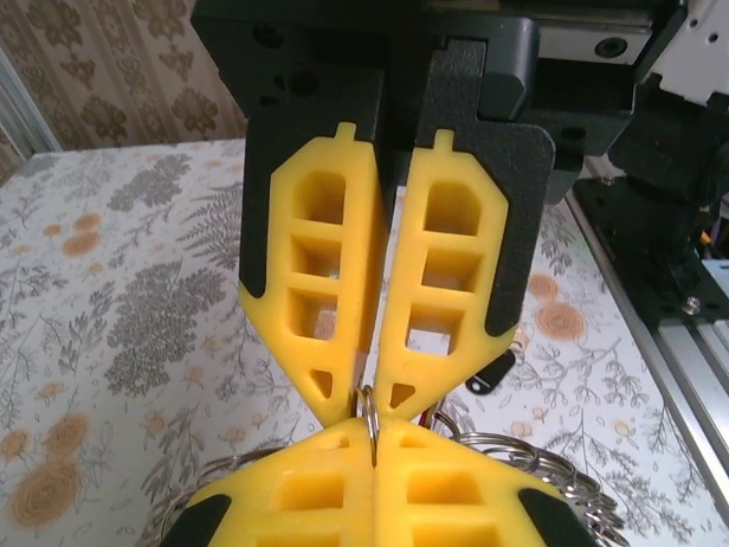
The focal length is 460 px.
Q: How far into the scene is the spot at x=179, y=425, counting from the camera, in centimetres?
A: Close to 34.2cm.
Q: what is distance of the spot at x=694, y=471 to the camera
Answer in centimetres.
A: About 29.0cm from the camera.
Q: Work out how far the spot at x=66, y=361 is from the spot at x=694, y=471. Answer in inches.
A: I'd say 18.8in.
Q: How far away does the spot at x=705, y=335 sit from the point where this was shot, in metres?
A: Somewhere near 0.362m.
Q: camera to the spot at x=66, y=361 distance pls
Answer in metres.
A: Close to 0.393m.
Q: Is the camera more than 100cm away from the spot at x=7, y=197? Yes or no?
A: No.
